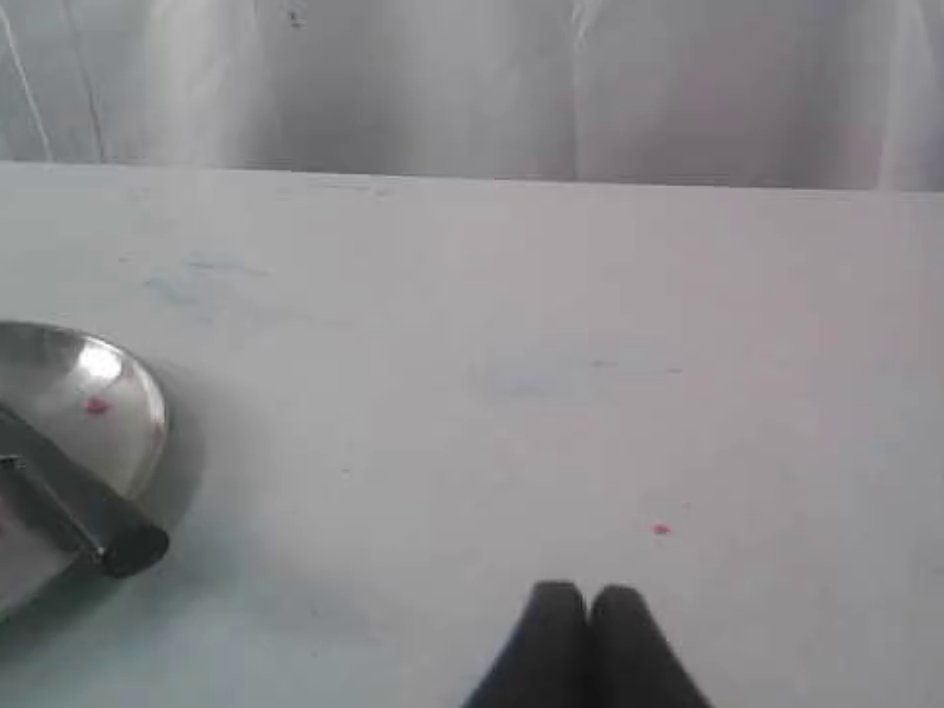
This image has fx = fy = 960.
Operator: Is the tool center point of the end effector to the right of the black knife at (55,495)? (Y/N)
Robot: Y
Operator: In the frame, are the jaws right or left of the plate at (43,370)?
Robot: Right
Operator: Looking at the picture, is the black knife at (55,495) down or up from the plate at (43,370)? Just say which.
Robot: Down
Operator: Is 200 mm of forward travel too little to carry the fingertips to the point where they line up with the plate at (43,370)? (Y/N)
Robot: Y
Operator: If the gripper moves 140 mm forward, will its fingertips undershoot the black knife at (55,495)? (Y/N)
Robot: Y
